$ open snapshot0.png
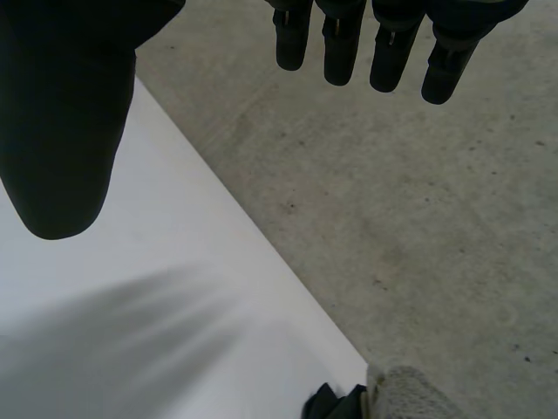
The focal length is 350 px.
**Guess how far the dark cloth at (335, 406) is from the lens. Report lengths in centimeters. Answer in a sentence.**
The range from the camera to the dark cloth at (335, 406) is 31.7 centimetres.

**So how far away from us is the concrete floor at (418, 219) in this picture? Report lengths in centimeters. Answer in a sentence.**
The z-distance from the camera to the concrete floor at (418, 219) is 58.3 centimetres.

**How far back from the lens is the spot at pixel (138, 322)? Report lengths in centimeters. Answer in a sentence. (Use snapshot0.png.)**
Along the camera's viewing axis, the spot at pixel (138, 322) is 24.9 centimetres out.

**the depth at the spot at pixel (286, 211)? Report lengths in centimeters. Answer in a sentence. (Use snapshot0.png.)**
The spot at pixel (286, 211) appears at a camera distance of 64.8 centimetres.

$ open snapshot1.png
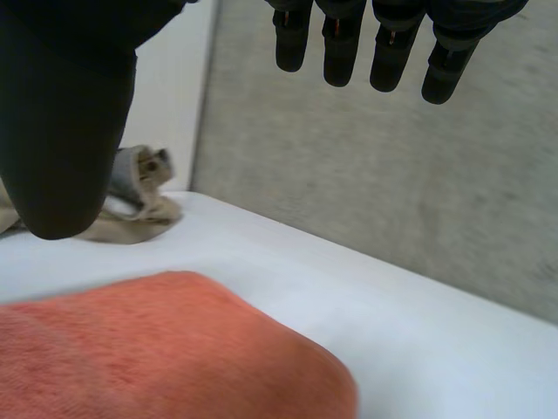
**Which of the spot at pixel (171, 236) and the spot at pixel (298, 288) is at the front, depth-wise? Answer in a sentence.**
Between the spot at pixel (171, 236) and the spot at pixel (298, 288), the one that comes first in depth is the spot at pixel (298, 288).

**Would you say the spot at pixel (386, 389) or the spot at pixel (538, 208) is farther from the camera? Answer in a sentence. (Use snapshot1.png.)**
Measured from the camera, the farther of the spot at pixel (386, 389) and the spot at pixel (538, 208) is the spot at pixel (538, 208).

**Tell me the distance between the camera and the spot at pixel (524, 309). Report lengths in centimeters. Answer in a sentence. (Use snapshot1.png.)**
The distance between the lens and the spot at pixel (524, 309) is 52.1 centimetres.

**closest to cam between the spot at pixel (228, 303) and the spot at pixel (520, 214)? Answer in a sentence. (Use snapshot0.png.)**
Between the spot at pixel (228, 303) and the spot at pixel (520, 214), the one that comes first in depth is the spot at pixel (228, 303).

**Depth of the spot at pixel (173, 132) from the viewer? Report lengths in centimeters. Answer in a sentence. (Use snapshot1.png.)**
Measured from the camera, the spot at pixel (173, 132) is 85.2 centimetres away.

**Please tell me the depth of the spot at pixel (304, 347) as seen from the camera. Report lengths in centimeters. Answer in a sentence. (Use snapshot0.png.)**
The spot at pixel (304, 347) lies at roughly 44.1 centimetres from the camera.

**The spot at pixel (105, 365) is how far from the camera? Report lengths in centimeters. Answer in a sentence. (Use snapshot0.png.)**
The estimated depth of the spot at pixel (105, 365) from the camera is 20.5 centimetres.

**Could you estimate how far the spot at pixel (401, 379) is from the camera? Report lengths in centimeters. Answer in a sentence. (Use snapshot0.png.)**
By my estimate, the spot at pixel (401, 379) is 32.7 centimetres from the camera.

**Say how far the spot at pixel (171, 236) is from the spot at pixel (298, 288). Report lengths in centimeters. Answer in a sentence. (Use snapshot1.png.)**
The Euclidean distance from the spot at pixel (171, 236) to the spot at pixel (298, 288) measures 22.3 centimetres.

